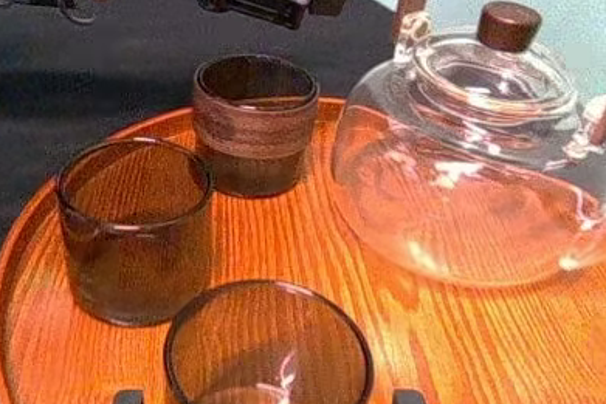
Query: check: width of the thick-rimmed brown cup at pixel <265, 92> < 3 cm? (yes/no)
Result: no
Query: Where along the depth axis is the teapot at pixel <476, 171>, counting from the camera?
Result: About 0.273 m.
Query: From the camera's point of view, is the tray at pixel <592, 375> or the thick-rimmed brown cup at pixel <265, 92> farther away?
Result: The thick-rimmed brown cup is deeper.
